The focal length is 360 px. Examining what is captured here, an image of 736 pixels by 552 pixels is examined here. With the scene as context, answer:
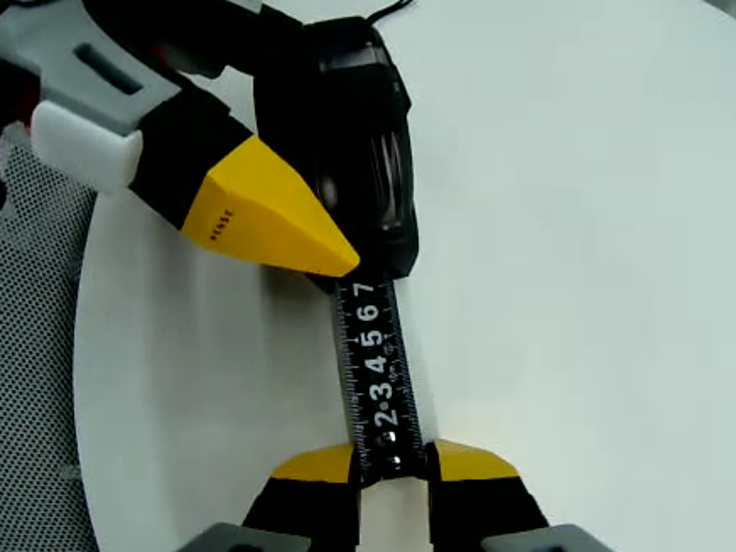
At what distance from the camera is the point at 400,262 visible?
12.6 cm

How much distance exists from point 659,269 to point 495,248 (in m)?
0.090

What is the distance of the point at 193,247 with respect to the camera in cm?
16.8

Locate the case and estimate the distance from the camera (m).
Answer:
(358, 137), 0.094 m

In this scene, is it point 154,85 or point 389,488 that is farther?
point 389,488

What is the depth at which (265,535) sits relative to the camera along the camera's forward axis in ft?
0.187

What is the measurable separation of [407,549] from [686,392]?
145 millimetres

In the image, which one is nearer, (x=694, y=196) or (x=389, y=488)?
(x=389, y=488)

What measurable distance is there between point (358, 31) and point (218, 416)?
15.5 centimetres

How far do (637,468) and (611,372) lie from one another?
48mm

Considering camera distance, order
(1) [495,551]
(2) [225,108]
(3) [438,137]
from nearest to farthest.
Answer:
(1) [495,551] < (2) [225,108] < (3) [438,137]

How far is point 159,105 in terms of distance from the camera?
0.068 m

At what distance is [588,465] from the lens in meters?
0.111

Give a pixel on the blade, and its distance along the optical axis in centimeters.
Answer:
(372, 365), 12.1 centimeters

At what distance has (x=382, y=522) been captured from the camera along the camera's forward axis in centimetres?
11.4

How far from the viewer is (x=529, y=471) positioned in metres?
0.114

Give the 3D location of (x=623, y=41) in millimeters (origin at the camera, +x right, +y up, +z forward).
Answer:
(222, 212, 205)

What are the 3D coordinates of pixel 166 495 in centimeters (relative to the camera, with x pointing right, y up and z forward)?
(-9.7, -10.1, 12.4)

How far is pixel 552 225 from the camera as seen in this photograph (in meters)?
0.150
